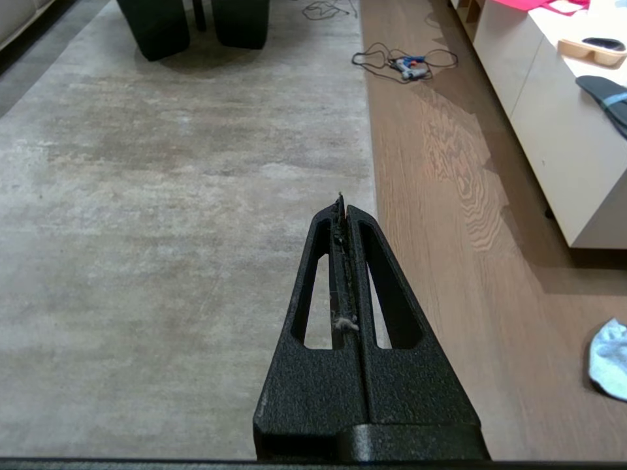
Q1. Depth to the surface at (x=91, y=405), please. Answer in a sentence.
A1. It's roughly 3.0ft from the lens.

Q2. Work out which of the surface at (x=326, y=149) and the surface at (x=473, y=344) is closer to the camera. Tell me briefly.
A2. the surface at (x=473, y=344)

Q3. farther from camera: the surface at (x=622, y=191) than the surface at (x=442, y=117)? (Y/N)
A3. N

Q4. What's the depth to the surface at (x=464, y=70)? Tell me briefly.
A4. 6.3ft.

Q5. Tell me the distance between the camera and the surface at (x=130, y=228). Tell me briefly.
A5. Roughly 4.1ft.

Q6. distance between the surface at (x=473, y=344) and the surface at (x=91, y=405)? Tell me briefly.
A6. roughly 2.9ft

